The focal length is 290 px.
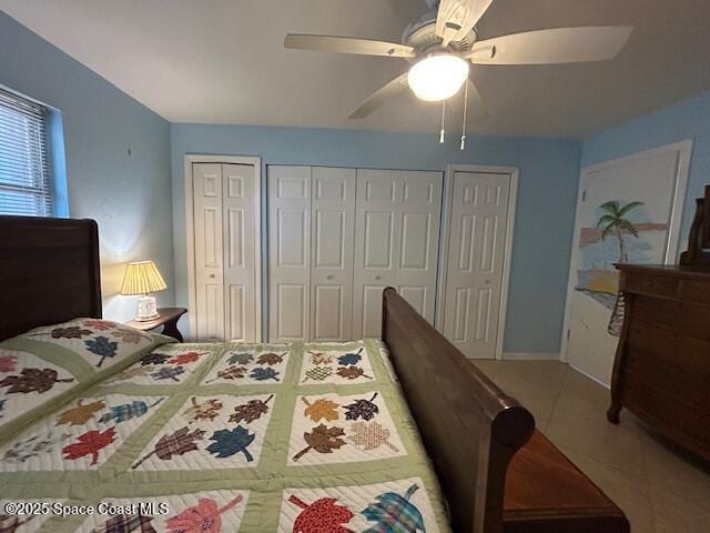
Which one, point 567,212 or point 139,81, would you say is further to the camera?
point 567,212

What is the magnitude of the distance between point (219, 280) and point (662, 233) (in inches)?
156

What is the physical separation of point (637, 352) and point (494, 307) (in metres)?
1.27

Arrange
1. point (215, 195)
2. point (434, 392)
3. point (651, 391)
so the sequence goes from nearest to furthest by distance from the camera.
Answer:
point (434, 392) < point (651, 391) < point (215, 195)

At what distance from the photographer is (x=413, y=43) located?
120cm

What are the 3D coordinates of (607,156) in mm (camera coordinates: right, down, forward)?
(2407, -1053, 2773)

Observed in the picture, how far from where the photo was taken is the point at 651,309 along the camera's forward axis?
75.7 inches

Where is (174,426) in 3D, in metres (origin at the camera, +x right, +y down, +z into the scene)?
(-0.63, 0.56, 1.02)

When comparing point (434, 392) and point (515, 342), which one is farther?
point (515, 342)

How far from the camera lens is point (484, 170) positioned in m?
3.04

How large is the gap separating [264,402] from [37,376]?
842 millimetres

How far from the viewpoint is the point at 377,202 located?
306cm

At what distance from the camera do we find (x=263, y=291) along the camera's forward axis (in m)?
3.09

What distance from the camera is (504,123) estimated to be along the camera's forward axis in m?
2.69

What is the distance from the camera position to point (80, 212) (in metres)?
1.87

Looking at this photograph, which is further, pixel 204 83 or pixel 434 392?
pixel 204 83

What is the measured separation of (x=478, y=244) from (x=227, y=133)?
282 centimetres

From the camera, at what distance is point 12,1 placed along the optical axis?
1.35m

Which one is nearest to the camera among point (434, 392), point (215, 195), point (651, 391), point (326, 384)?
point (434, 392)

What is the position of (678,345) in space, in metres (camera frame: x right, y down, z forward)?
(1.94, 0.48, 1.75)

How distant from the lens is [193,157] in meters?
2.89

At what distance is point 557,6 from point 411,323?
62.6 inches

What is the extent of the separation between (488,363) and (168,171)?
3.87 m
